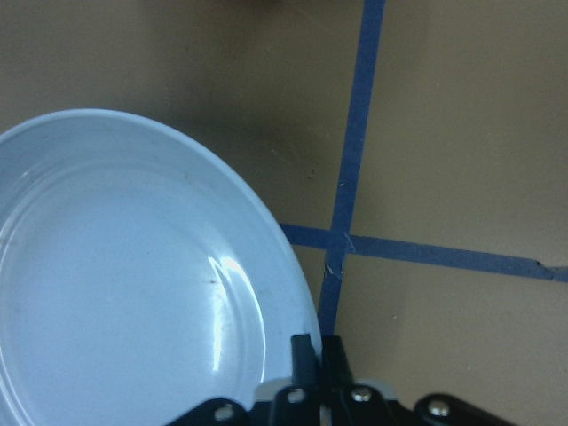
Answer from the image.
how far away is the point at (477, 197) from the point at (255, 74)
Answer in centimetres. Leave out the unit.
12.7
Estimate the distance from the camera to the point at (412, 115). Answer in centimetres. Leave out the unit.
20.5
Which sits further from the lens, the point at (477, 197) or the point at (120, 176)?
point at (477, 197)
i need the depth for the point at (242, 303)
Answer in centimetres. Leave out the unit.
17.6
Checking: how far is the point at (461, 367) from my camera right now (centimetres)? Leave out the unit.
21.9
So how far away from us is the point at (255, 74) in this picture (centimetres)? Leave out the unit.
20.1
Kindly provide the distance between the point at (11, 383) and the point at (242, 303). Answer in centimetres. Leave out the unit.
11.8
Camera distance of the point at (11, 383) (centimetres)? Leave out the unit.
19.0
